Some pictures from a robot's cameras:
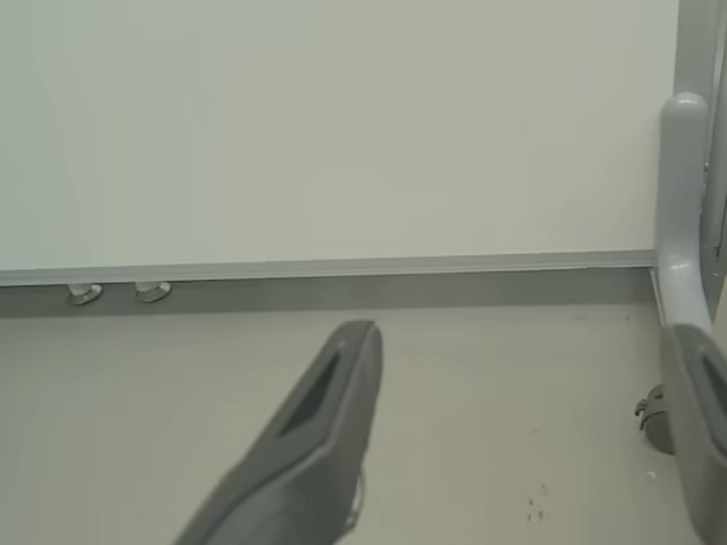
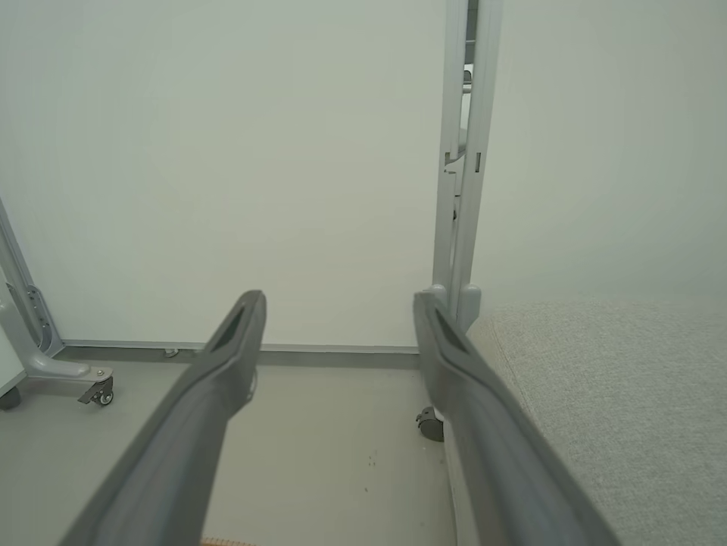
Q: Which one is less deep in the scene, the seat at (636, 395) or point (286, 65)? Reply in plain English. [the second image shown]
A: Looking at the seat at (636, 395) and point (286, 65), the camera sits closer to the seat at (636, 395).
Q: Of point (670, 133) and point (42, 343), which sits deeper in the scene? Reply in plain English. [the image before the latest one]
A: Looking at point (670, 133) and point (42, 343), the one further back is point (42, 343).
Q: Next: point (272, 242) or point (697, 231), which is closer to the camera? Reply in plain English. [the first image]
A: Of point (272, 242) and point (697, 231), the camera is closer to point (697, 231).
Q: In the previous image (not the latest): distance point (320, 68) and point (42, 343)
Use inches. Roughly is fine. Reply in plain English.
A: distance from point (320, 68) to point (42, 343) is roughly 18 inches
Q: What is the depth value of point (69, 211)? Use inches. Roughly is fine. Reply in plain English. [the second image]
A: Measured from the camera, point (69, 211) is 29 inches away.
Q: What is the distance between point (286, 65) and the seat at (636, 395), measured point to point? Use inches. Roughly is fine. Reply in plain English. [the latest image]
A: The actual distance between point (286, 65) and the seat at (636, 395) is close to 26 inches.
